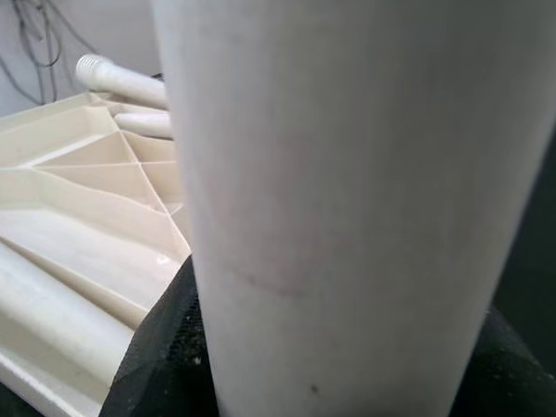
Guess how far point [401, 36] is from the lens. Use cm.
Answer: It's roughly 3.6 cm from the lens.
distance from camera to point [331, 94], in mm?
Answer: The depth is 39 mm.
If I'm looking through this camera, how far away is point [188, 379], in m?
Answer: About 0.058 m.
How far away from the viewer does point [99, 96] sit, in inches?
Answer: Estimated at 16.9 in.
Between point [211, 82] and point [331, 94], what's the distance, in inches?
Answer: Roughly 0.6 in in a straight line.
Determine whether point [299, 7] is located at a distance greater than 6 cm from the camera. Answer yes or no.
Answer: no
